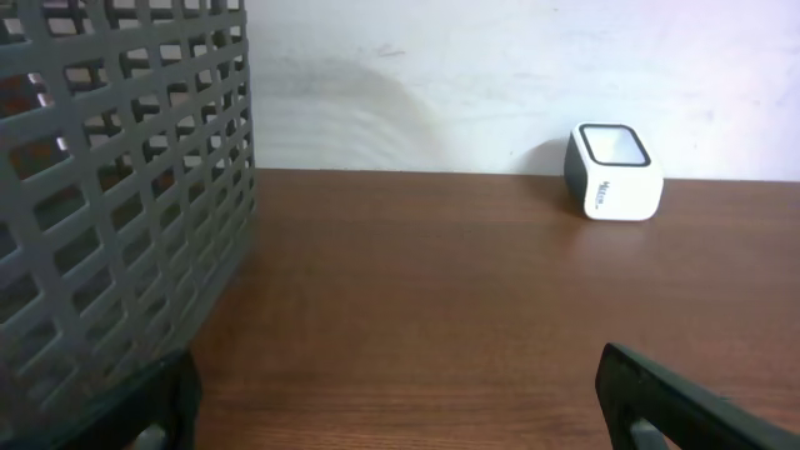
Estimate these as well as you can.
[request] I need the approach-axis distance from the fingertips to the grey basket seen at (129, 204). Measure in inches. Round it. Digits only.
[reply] 6
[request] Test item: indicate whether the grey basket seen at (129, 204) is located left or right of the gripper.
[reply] left
